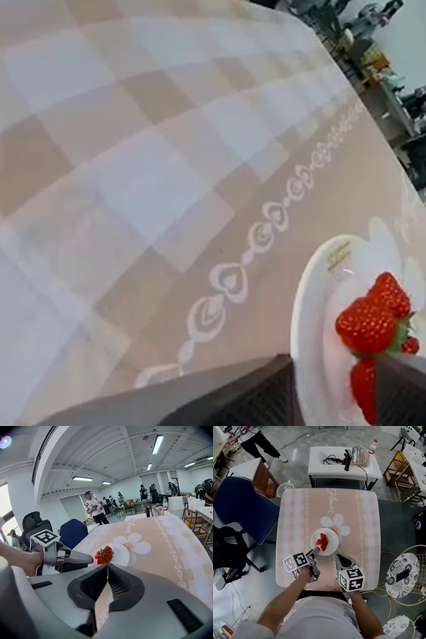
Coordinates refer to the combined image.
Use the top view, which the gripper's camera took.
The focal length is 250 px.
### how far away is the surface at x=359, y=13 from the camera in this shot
3.447 m.

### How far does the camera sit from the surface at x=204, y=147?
0.139 m.

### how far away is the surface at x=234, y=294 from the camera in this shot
0.112 m.

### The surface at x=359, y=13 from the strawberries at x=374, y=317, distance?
5.609 m.

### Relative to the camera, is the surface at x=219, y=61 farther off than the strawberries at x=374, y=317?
Yes.

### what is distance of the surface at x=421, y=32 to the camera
2.978 m.

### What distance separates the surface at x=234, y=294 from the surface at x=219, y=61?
0.161 m.

